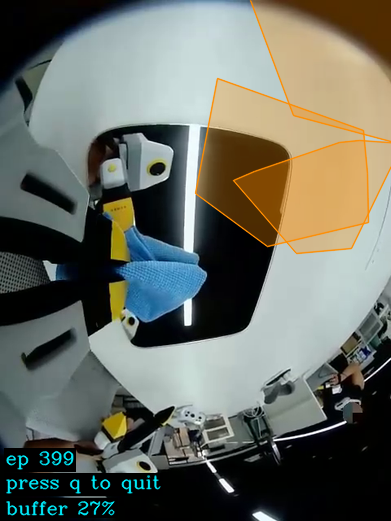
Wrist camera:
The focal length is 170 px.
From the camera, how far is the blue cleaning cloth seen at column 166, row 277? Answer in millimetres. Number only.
130

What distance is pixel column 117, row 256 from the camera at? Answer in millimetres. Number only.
98

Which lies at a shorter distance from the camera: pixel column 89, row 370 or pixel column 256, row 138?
pixel column 256, row 138

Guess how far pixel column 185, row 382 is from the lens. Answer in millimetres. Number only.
317

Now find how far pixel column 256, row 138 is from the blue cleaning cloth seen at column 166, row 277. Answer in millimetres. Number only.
136

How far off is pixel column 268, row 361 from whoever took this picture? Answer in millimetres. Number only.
369

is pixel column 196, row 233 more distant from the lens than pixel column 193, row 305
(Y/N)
N

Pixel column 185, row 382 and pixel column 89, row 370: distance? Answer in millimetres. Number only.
204

